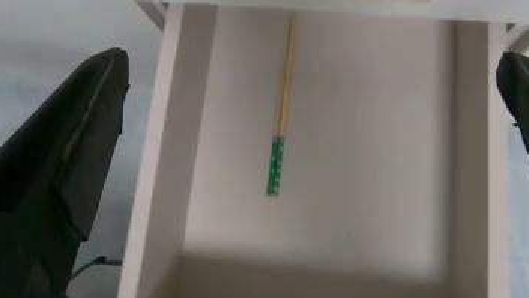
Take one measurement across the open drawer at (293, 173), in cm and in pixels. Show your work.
Actual size ≈ 36.9 cm
Opposite edges: (140, 166), (506, 185)
Apparent size = sqrt((506 - 140)^2 + (185 - 166)^2) = 366 px
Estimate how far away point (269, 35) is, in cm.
67.4
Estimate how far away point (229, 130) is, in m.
0.652
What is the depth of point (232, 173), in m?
0.640
